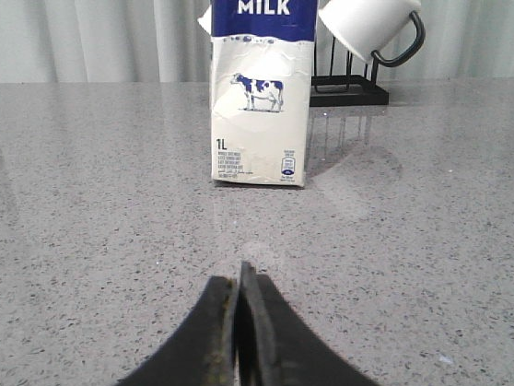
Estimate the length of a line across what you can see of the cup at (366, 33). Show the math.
Actual size ≈ 10.1 cm
Edges: (332, 33), (424, 33)
Size in pixels = 424 - 332 = 92 px
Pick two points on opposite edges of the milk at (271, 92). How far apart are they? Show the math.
Actual size ≈ 7.2 cm
Edges: (210, 91), (308, 93)
Size in pixels = sqrt((308 - 210)^2 + (93 - 91)^2) = 98 px
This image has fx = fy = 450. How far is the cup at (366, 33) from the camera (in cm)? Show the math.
Distance = focal length * actual size / size in pixels = 450 * 10.1 / 92 = 49.4 cm
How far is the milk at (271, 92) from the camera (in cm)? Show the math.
Distance = focal length * actual size / size in pixels = 450 * 7.2 / 98 = 33.1 cm
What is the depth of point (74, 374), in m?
0.194
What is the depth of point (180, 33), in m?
0.722
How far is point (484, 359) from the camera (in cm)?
19.7
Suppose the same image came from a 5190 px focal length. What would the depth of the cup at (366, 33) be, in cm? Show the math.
Distance = focal length * actual size / size in pixels = 5190 * 10.1 / 92 = 569.8 cm
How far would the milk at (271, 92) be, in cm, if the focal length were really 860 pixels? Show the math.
Distance = focal length * actual size / size in pixels = 860 * 7.2 / 98 = 63.2 cm
